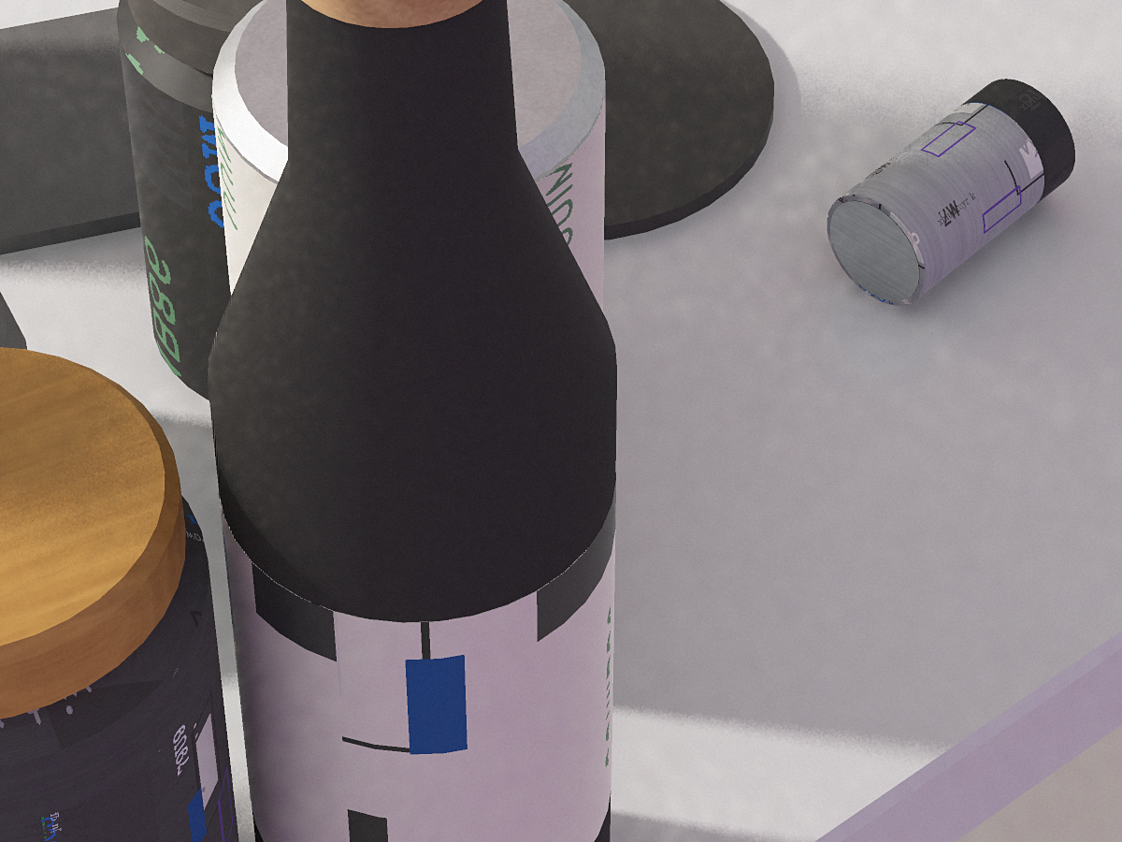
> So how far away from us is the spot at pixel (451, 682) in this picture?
about 20.5 inches
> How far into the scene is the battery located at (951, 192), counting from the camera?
about 27.9 inches
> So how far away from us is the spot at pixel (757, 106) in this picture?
about 29.8 inches
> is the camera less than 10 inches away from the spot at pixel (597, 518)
no
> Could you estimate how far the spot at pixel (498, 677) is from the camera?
about 20.6 inches
